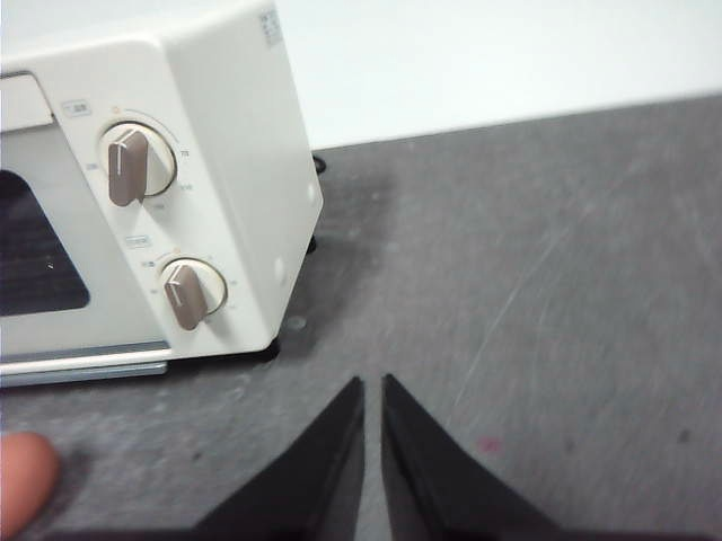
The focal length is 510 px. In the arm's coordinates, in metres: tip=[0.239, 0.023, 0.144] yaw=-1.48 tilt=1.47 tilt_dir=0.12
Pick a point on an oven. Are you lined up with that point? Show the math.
Oven: pixel (169, 192)
Going straight down, the gripper lands: below the picture
Error right in the picture ≈ -0.097 m
Error up in the picture ≈ 0.146 m
Picture right, in the arm's axes = (cos(yaw), sin(yaw)) = (cos(-1.48), sin(-1.48)) = (0.091, -0.996)
Picture up, in the arm's axes = (-sin(yaw), cos(yaw)) = (0.996, 0.091)
Move = error right × picture right + error up × picture up = -0.097 × (0.091, -0.996) + 0.146 × (0.996, 0.091) = (0.137, 0.110) m
New position = tip + move = (0.239, 0.023) + (0.137, 0.110) = (0.376, 0.133) m
Length of the move = √(0.137² + 0.110²) = 0.176 m
Lined up (within 0.02 m)? 0.176 ≥ 0.02, so no
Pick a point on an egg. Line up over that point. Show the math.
Egg: pixel (26, 478)
Going straight down, the gripper lands: below the picture
Error right in the picture ≈ -0.197 m
Error up in the picture ≈ 0.081 m
Picture right, in the arm's axes = (cos(yaw), sin(yaw)) = (cos(-1.48), sin(-1.48)) = (0.091, -0.996)
Picture up, in the arm's axes = (-sin(yaw), cos(yaw)) = (0.996, 0.091)
Move = error right × picture right + error up × picture up = -0.197 × (0.091, -0.996) + 0.081 × (0.996, 0.091) = (0.063, 0.204) m
New position = tip + move = (0.239, 0.023) + (0.063, 0.204) = (0.302, 0.227) m
Length of the move = √(0.063² + 0.204²) = 0.214 m
Lined up to begin with (within 0.02 m)? 0.214 ≥ 0.02, so no
